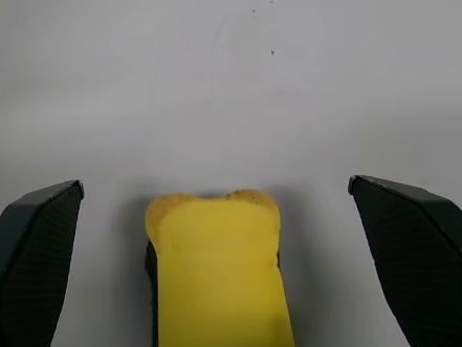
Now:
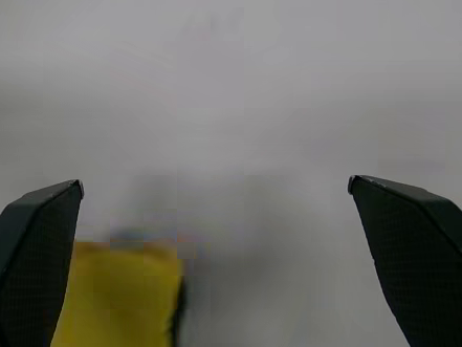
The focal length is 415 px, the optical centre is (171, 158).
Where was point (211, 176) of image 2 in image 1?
[273, 144]
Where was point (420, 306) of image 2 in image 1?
on the gripper
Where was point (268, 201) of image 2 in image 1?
[335, 161]
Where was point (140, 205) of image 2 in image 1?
[207, 176]
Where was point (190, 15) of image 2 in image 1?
[228, 5]
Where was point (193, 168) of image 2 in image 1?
[253, 138]
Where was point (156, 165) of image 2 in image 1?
[217, 138]
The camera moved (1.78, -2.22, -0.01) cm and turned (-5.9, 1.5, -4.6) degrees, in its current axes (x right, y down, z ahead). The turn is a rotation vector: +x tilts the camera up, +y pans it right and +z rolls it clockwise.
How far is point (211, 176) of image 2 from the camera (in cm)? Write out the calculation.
In image 1: (273, 144)
Lens distortion: small
With the camera's turn undone = (273, 144) rotated by (5.9, -1.5, 4.6) degrees = (265, 109)
Disparity in y = 109 − 176 = -67 px
Pixels from centre = 109 − 158 = -49 px
Depth = (focal length × move down − pixels from centre × move ahead) ÷ disparity = (415 × (-2.22) − (-49) × (-0.01)) ÷ (-67) = (-921.3 − 0.49) ÷ (-67) = -921.79 ÷ (-67) = 13.8 cm
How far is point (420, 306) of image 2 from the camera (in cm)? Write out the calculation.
In image 1: it moves with the camera, so can't triangulate
Depth by eye ≈ 7.5 cm
